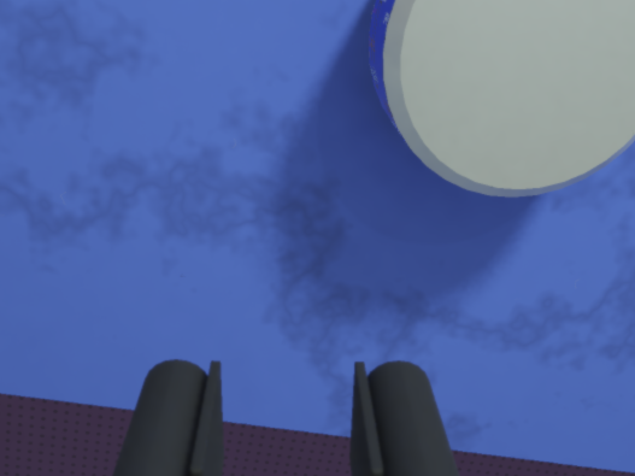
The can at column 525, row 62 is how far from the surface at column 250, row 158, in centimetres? About 9.2cm.
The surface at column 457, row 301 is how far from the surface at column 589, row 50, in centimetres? About 10.6cm.
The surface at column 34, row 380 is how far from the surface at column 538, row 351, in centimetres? About 19.5cm.
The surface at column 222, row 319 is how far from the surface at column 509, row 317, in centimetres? About 10.9cm.
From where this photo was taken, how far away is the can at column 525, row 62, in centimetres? About 19.1cm.
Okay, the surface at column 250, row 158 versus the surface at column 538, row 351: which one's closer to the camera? The surface at column 250, row 158.
